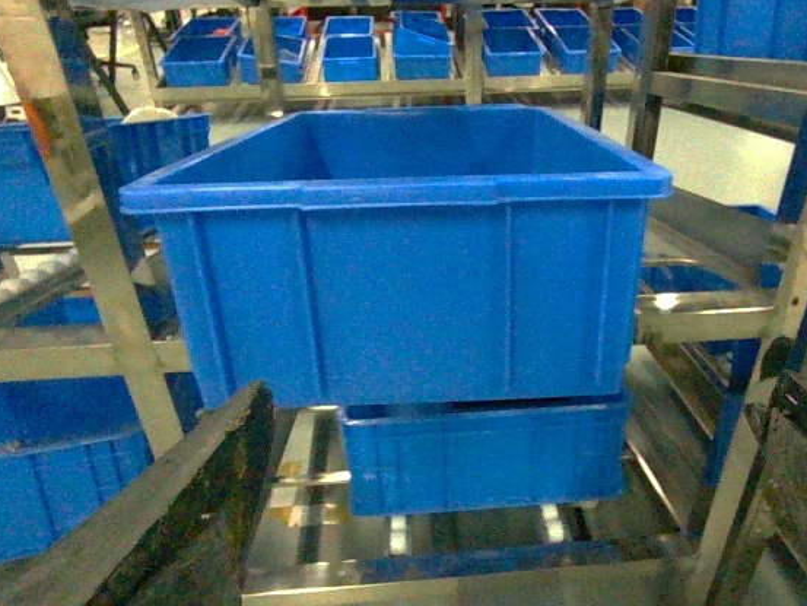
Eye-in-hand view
Question: gripper pushed 10 cm where it points... still short of the blue crate? Answer yes or no.
Answer: yes

Question: Please say if the blue crate is on the left or right of the tool.
Answer: left

